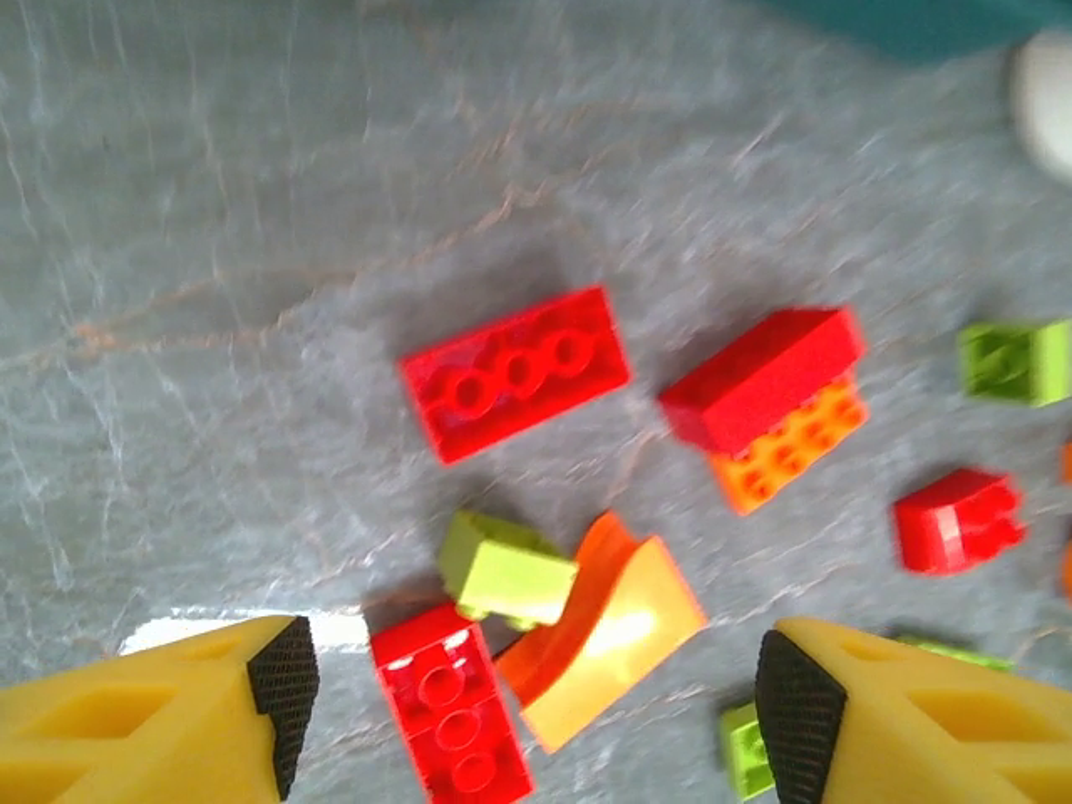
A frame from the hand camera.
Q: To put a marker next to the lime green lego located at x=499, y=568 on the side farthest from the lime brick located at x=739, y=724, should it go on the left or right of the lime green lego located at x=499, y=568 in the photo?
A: left
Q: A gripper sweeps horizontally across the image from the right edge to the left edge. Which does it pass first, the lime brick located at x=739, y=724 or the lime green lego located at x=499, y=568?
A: the lime brick
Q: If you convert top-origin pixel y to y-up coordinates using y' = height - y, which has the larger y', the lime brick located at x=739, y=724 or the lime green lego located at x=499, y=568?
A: the lime green lego
